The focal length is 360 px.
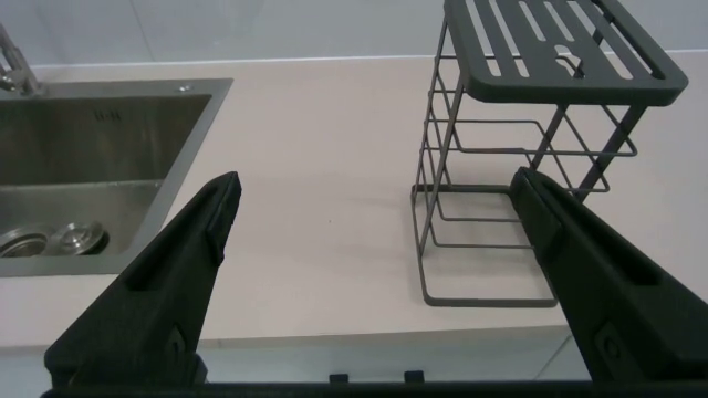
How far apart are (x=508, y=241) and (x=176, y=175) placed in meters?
0.393

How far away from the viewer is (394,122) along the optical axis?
1.760ft

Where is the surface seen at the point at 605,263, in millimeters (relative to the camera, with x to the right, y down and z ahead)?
(60, 14, 85)

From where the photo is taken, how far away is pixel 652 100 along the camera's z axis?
0.191m

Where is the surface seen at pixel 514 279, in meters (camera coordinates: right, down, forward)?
(0.151, 0.068, 0.333)

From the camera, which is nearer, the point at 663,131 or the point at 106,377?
the point at 106,377

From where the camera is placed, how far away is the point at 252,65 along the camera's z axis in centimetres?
69.0

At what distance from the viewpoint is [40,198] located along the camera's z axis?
652 mm

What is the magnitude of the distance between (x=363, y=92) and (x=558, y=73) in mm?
443

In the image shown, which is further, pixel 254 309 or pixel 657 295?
pixel 254 309

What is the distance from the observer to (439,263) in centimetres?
34.6

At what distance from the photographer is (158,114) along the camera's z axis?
1.994 ft

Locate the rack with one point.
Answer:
(531, 166)

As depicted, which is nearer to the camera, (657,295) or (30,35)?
(657,295)

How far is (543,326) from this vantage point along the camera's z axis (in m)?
0.303

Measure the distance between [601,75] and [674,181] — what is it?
14.21 inches

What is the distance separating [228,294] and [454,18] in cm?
28.5

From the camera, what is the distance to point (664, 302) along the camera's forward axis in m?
0.074

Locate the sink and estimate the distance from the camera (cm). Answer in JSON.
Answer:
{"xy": [90, 166], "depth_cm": 65.5}
